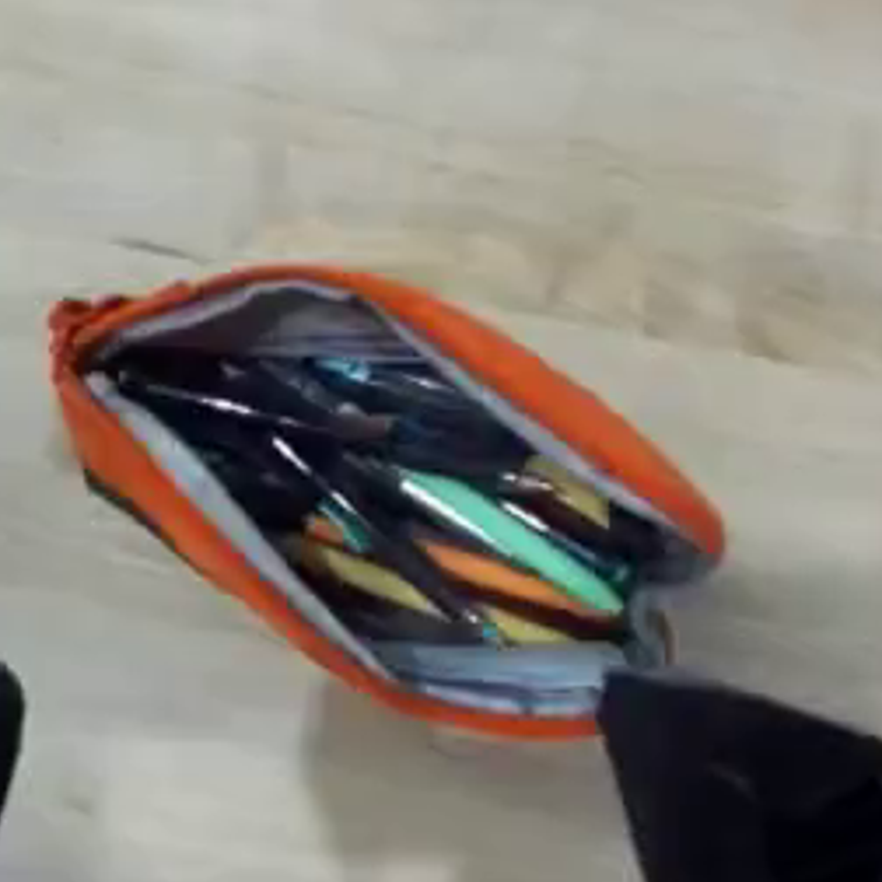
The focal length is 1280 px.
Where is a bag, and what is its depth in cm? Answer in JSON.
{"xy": [344, 446], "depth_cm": 41.9}
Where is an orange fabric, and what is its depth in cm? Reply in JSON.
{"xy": [502, 362], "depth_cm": 36.6}
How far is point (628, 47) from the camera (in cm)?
45.6
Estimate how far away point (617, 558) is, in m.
0.42
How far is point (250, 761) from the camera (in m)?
0.47
